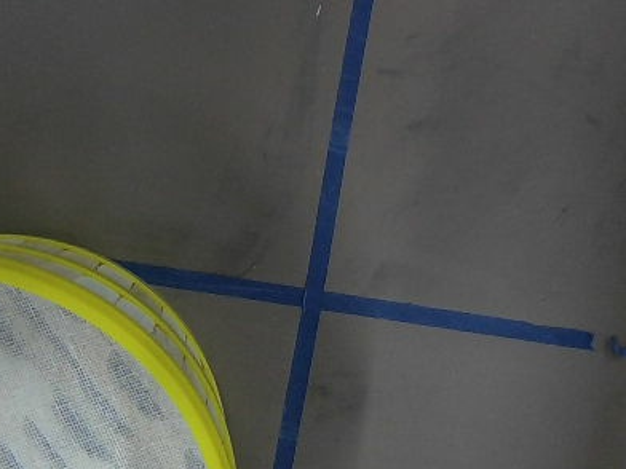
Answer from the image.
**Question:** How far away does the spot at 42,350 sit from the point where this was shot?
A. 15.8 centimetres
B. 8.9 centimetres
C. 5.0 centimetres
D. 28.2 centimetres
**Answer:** D.

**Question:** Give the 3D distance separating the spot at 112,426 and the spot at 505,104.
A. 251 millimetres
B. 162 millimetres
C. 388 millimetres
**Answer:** A.

